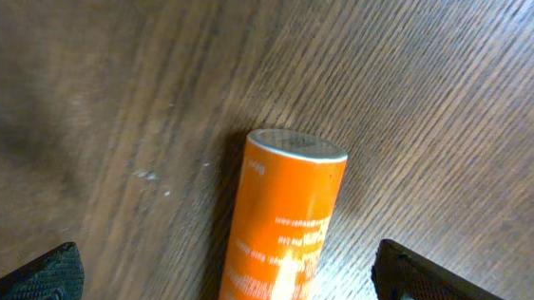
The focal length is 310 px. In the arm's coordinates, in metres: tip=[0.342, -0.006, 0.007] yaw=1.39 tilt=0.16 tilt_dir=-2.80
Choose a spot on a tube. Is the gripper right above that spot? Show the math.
Tube: at (286, 228)
Where the gripper would land: (228, 257)
Gap right in the image ~ 0.016 m
Gap up in the image ~ 0.018 m
Image right, in the arm's axes = (cos(yaw), sin(yaw)) = (cos(1.39), sin(1.39)) = (0.180, 0.984)
Image up, in the arm's axes = (-sin(yaw), cos(yaw)) = (-0.984, 0.180)
Move = gap right * image right + gap up * image up = 0.016 * (0.180, 0.984) + 0.018 * (-0.984, 0.180) = (-0.015, 0.019) m
Goal = tip + move = (0.342, -0.006) + (-0.015, 0.019) = (0.327, 0.013) m
Distance to move = sqrt((-0.015)**2 + 0.019**2) = 0.024 m
Lined up (within 0.02 m)? 0.024 >= 0.02, so no
